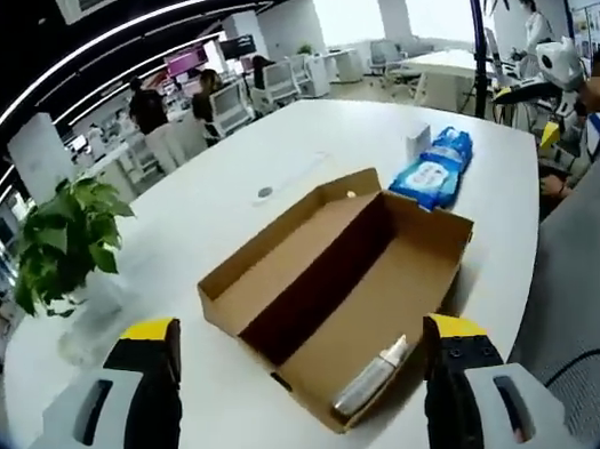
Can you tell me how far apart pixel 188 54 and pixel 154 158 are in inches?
59.39

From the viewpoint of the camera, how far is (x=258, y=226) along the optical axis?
50.9 centimetres

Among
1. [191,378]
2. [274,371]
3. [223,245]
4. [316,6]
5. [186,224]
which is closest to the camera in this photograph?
[274,371]

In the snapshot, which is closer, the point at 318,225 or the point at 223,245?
the point at 318,225

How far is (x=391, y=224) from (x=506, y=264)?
0.713 ft

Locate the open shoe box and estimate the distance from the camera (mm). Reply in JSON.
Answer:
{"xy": [340, 286], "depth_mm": 341}

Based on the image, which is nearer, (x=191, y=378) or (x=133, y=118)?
(x=191, y=378)

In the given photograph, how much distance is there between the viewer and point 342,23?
395.0cm

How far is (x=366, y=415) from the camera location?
21.0 centimetres

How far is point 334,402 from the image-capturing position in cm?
21.3

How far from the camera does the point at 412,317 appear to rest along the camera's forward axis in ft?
0.928

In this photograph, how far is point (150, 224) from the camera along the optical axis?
0.660 m

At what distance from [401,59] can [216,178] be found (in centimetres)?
409.5

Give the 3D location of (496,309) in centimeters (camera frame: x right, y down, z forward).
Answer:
(27.6, 12.4, 24.1)

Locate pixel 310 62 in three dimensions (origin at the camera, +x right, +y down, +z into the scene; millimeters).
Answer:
(168, -2758, 3453)

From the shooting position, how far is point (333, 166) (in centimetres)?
61.1

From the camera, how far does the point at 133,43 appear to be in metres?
3.148

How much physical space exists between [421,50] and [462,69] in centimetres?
269.2
